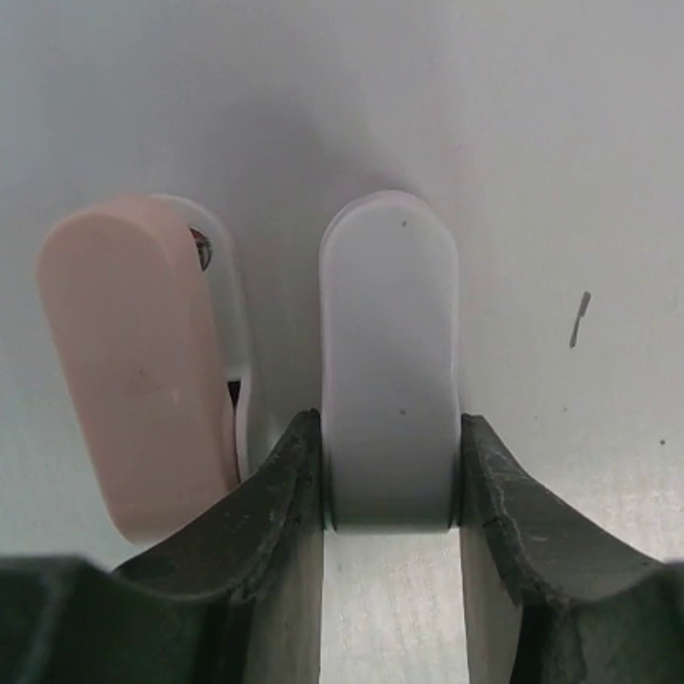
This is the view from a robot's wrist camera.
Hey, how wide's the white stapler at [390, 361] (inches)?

around 0.9 in

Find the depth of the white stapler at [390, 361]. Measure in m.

around 0.117 m

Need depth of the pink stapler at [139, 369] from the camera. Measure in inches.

around 4.4 in

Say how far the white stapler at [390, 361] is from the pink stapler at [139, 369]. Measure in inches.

around 1.6 in

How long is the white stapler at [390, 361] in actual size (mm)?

around 59 mm

